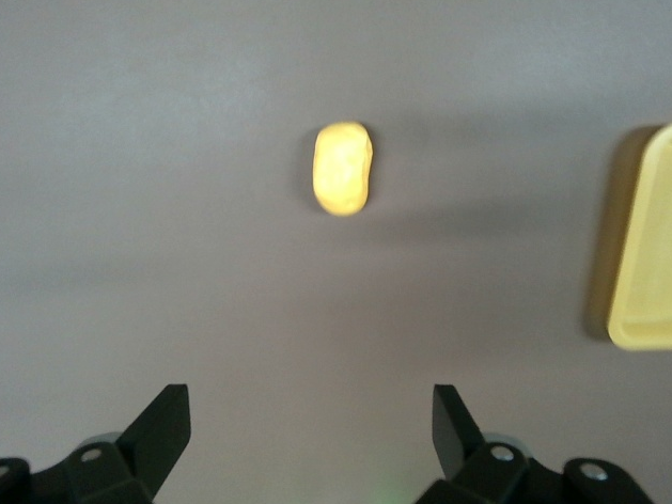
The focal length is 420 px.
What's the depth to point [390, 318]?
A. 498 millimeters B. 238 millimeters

A. 498 millimeters

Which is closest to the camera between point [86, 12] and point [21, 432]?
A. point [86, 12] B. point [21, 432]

A. point [86, 12]

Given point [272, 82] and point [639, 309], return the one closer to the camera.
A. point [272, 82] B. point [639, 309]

A. point [272, 82]

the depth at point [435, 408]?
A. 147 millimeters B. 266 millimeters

A. 147 millimeters

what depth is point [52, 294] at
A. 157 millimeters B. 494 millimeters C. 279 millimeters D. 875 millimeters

B. 494 millimeters

